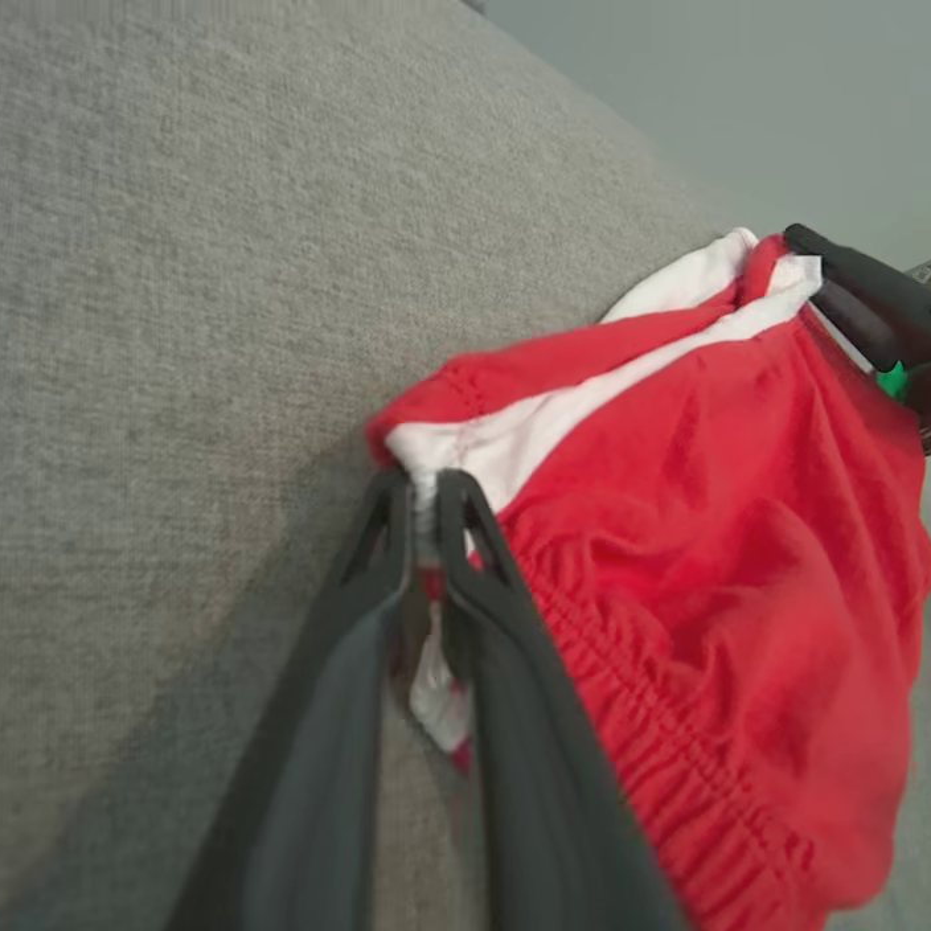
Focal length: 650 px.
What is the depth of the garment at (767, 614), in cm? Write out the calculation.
Actual size ≈ 15.0 cm
Opposite edges: (578, 330), (897, 809)
Size in the image = √((897 - 578)² + (809 - 330)²) = 576 px
Depth = focal length × actual size / size in the image = 650 × 15.0 / 576 = 16.9 cm
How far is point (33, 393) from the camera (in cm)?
9.1
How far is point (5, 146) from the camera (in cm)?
10.0
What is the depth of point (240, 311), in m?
0.117
